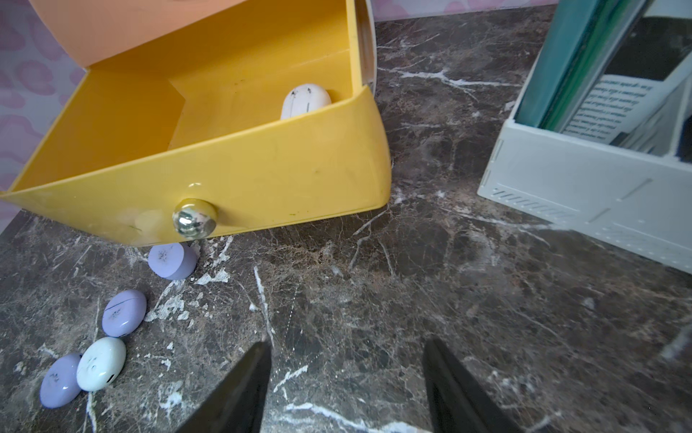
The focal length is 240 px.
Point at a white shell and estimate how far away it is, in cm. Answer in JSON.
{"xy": [102, 361], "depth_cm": 26.2}
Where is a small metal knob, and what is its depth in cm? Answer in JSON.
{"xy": [193, 214], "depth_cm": 13.7}
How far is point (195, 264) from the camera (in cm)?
30.0
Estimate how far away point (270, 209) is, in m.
0.149
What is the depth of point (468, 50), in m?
0.325
